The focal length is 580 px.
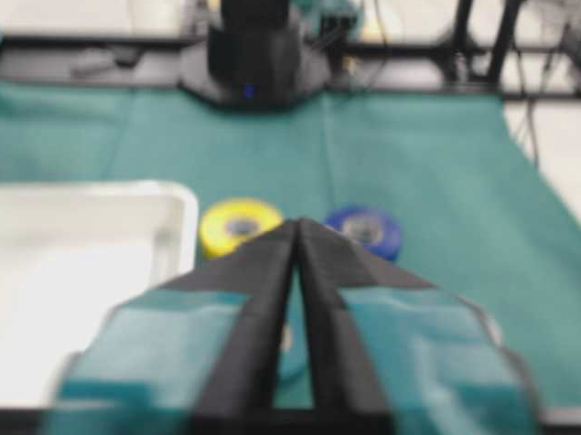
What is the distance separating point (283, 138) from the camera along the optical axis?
0.691m

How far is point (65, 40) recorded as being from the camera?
86.2cm

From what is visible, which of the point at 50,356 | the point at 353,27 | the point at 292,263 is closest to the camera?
the point at 292,263

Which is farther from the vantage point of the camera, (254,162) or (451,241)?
(254,162)

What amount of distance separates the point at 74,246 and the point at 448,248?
0.344 metres

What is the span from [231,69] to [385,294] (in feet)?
2.258

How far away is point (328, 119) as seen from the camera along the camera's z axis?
0.736 m

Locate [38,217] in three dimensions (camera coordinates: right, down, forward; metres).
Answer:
(-0.227, 0.000, 0.519)

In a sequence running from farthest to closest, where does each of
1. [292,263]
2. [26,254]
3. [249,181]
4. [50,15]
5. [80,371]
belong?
1. [50,15]
2. [249,181]
3. [26,254]
4. [292,263]
5. [80,371]

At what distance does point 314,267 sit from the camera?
0.390ft

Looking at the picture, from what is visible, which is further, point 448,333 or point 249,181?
point 249,181

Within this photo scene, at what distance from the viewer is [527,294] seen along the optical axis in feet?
1.657

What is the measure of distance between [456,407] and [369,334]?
0.017 meters

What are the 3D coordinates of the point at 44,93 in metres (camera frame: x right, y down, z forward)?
(-0.323, -0.163, 0.754)

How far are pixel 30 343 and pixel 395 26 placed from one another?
1.965m

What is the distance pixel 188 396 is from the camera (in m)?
0.068

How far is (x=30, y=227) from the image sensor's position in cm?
52.2

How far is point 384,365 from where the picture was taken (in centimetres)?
7.4

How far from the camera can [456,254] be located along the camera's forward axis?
542 mm

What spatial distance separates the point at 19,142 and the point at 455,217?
1.600 feet

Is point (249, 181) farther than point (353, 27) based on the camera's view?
No

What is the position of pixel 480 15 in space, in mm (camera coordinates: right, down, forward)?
(320, -340, 979)

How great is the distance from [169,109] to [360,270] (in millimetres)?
659
